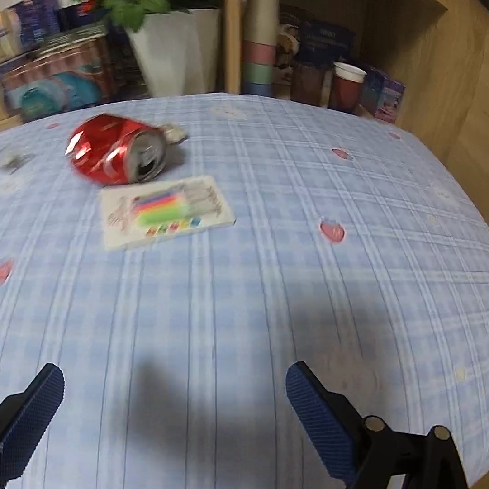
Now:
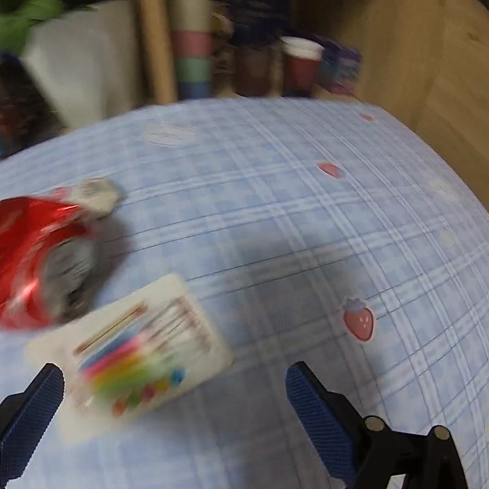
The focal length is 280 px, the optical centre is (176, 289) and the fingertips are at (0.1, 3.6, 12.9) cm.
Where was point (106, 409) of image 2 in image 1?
[142, 231]
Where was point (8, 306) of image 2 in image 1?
[101, 161]
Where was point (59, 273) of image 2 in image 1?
[139, 151]
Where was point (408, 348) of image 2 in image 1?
[372, 262]
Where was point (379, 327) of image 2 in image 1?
[348, 240]
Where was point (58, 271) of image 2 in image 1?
[139, 150]
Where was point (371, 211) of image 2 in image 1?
[364, 182]
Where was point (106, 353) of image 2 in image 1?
[154, 200]
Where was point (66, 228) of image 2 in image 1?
[150, 130]
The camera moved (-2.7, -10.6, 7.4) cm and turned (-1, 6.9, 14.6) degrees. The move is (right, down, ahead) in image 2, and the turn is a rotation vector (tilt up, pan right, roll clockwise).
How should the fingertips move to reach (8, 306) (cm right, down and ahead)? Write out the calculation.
Same point in image 1: (101, 161)
Lens distortion: too large to triangulate
Estimated depth ~ 13.8 cm
Right of the camera ~ -9.5 cm
Down from the camera ~ 1.0 cm
From the fingertips = (right, down, depth) - fingertips = (-9.5, 1.0, 13.8) - (0.1, 3.6, 12.9) = (-9.6, -2.6, 0.9) cm
Between the fingers? no
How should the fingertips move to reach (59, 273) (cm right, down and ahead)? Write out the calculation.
Same point in image 1: (139, 151)
Lens distortion: too large to triangulate
Estimated depth ~ 14.5 cm
Right of the camera ~ -6.4 cm
Down from the camera ~ -0.9 cm
From the fingertips = (right, down, depth) - fingertips = (-6.4, -0.9, 14.5) - (0.1, 3.6, 12.9) = (-6.5, -4.5, 1.6) cm
Between the fingers? no
